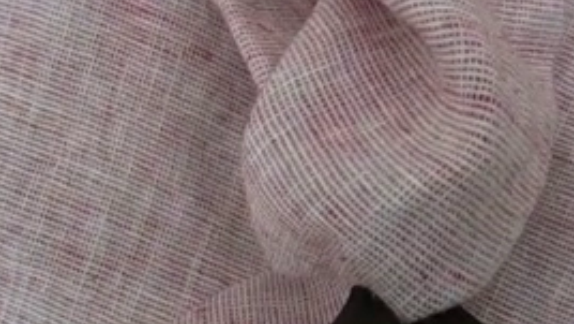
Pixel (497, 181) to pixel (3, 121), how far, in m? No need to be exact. 0.11 meters.
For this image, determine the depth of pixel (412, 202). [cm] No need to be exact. 10 centimeters.
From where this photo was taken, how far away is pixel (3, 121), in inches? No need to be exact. 6 inches.
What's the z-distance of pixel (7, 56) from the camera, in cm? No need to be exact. 16 centimeters.
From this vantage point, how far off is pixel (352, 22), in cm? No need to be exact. 12 centimeters.
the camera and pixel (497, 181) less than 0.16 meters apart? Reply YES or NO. YES.
